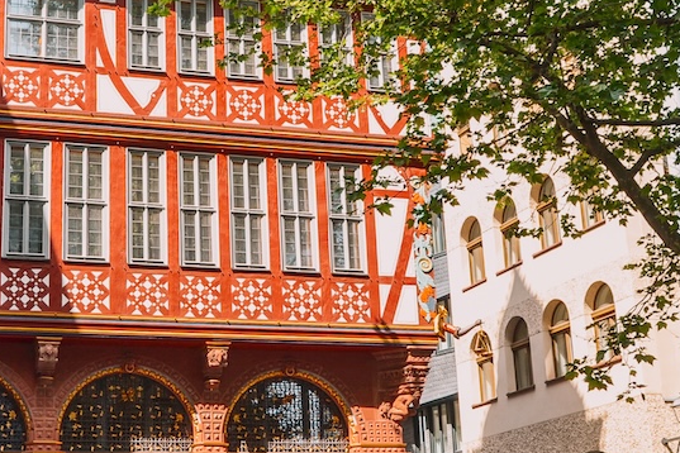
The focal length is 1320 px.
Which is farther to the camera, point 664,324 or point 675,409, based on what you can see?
point 675,409

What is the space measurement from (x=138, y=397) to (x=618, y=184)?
11929 millimetres

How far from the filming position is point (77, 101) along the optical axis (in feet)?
75.3

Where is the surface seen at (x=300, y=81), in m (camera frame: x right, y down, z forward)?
(-0.50, -1.83, 16.70)

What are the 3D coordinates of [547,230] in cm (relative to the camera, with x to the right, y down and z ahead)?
(523, 11, 3403)

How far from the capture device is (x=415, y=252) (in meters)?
24.7

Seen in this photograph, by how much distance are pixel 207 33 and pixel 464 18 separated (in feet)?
35.9

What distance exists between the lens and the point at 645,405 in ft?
96.3

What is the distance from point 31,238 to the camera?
22.1m

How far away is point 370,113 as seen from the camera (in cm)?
2513

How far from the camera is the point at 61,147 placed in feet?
74.1

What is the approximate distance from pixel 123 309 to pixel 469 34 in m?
10.6

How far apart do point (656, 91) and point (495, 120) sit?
1.72 metres

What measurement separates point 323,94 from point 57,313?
7285 mm

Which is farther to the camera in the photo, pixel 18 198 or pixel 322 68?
pixel 18 198

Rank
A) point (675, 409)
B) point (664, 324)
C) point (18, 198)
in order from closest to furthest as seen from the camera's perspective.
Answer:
point (664, 324) → point (18, 198) → point (675, 409)

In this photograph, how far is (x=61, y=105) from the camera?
2278 cm

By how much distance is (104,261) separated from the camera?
73.4ft

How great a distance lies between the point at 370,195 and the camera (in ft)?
79.3

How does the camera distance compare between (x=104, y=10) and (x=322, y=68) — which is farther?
(x=104, y=10)

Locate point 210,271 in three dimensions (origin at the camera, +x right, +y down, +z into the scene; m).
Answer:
(-2.27, 0.79, 23.11)

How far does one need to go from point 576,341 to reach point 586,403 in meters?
1.51

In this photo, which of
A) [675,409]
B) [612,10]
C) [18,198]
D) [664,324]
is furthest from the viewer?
[675,409]
